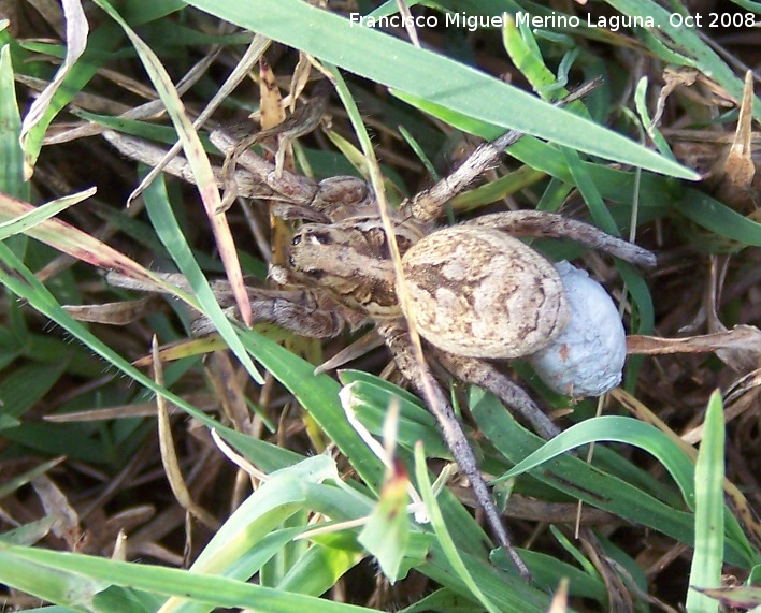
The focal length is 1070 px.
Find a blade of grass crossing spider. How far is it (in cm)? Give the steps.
Location: (192, 268)
Endpoints: (147, 187), (259, 382)
Span in the image = sqrt((259 - 147)**2 + (382 - 187)**2) = 225 px
Physical span ~ 1.6 cm
Distance = focal length * physical span / span in the image = 1070 * 1.6 / 225 = 7.6 cm
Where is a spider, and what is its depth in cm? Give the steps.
Location: (441, 285)
Endpoints: (110, 139), (540, 349)
Span in the image = sqrt((540 - 110)**2 + (349 - 139)**2) = 479 px
Physical span ~ 3.6 cm
Distance = focal length * physical span / span in the image = 1070 * 3.6 / 479 = 8.0 cm
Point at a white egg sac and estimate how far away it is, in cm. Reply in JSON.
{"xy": [584, 340], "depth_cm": 7.3}
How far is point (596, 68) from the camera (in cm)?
8.3
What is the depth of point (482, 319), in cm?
7.4
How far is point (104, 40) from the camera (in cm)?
8.0
